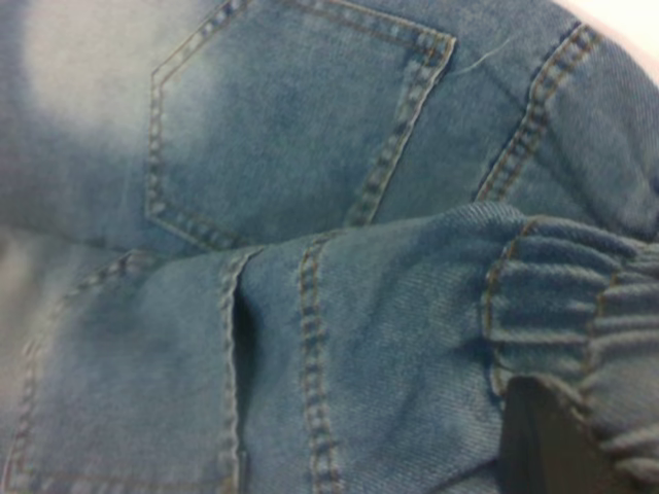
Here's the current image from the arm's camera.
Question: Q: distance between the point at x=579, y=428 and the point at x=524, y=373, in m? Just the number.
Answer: 0.022

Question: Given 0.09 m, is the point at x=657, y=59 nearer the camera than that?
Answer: no

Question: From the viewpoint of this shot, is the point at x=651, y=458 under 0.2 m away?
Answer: yes

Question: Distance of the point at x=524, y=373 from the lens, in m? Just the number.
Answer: 0.124

